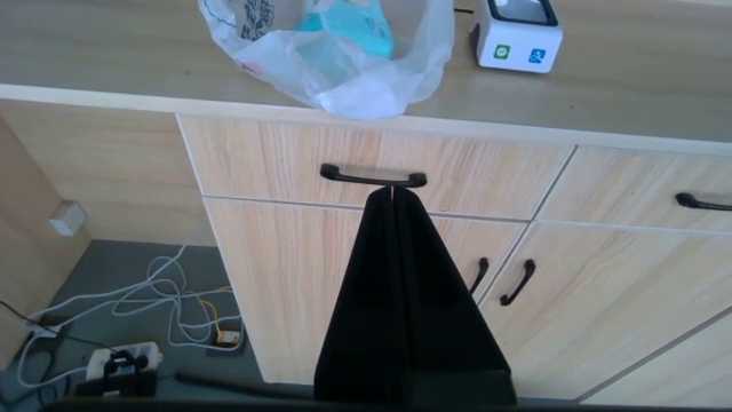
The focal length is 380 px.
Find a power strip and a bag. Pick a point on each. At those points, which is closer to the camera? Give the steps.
Power strip: pixel (145, 348), depth ≈ 114.4 cm
Bag: pixel (355, 84), depth ≈ 30.7 cm
Depths: 30.7 < 114.4
Closer to the camera: bag
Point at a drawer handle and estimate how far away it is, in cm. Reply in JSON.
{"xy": [336, 176], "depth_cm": 45.5}
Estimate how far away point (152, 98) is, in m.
0.377
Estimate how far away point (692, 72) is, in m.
0.464
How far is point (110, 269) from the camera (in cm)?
131.1
